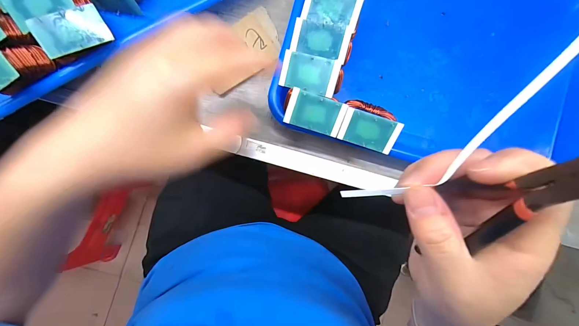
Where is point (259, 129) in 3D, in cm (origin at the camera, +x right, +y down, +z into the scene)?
(-3.2, -3.5, 26.5)

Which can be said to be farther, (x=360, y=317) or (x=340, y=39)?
(x=360, y=317)

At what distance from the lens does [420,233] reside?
12.9 centimetres

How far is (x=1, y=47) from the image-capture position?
0.198 metres

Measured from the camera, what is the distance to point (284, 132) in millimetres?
270

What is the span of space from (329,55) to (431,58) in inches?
5.41

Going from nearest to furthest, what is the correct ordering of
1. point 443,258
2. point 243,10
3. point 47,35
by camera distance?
point 443,258 < point 47,35 < point 243,10

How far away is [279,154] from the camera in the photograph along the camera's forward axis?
26.6 cm

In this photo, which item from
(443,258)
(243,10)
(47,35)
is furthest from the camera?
(243,10)

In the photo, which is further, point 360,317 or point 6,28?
point 360,317

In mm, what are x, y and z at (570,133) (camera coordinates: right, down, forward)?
(295, -31, 263)

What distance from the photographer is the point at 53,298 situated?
0.535 meters

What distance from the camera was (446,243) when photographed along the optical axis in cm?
12.3

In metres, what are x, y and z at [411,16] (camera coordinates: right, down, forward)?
(0.135, -0.162, 0.277)

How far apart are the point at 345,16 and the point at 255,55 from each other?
0.098 metres

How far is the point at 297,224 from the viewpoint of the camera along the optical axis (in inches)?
17.60

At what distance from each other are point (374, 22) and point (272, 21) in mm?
110

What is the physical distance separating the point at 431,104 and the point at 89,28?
33.0 centimetres

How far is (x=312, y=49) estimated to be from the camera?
0.219 meters

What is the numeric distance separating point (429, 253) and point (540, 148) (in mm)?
273

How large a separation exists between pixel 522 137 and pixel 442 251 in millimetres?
287

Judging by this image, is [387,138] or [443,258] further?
[387,138]

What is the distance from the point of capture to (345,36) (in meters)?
0.210
